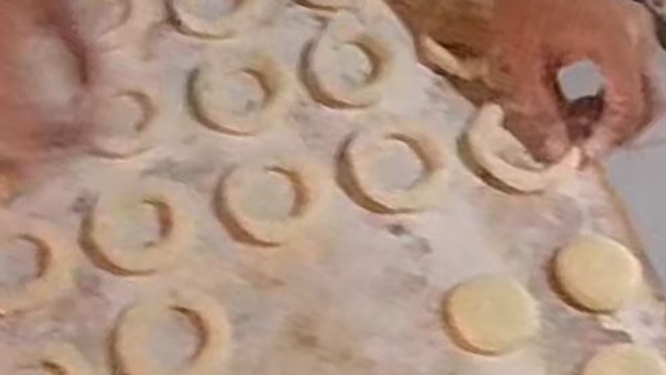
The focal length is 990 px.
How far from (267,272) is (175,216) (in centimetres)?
6.9

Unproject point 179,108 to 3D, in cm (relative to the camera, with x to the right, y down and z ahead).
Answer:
(-10.2, -5.3, 65.3)

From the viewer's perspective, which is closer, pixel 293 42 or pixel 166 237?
pixel 166 237

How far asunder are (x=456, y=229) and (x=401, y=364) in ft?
0.32

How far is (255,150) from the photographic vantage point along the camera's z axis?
0.65 meters

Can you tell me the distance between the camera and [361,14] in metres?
0.71

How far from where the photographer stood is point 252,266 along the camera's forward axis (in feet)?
1.98

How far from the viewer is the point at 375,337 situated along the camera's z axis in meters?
0.59

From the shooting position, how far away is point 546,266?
62.8 centimetres

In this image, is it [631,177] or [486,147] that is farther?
[631,177]

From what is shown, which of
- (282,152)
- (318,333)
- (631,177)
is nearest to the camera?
(318,333)

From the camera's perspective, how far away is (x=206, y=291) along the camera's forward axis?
1.931 ft

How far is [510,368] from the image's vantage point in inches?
23.03

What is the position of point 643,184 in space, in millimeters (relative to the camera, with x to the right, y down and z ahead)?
(601, -6, 2005)

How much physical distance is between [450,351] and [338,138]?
6.18 inches

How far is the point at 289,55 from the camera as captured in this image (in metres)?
0.69

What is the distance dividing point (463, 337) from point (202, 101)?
0.23 metres

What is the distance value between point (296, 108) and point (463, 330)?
7.19 inches

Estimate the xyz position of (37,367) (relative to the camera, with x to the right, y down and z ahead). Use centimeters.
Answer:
(-16.7, 10.2, 55.1)

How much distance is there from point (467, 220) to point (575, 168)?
0.270 feet

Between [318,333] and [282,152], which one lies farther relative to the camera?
[282,152]

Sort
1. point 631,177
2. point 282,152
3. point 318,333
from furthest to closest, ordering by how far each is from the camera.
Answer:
point 631,177 → point 282,152 → point 318,333

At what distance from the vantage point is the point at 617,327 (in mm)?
611
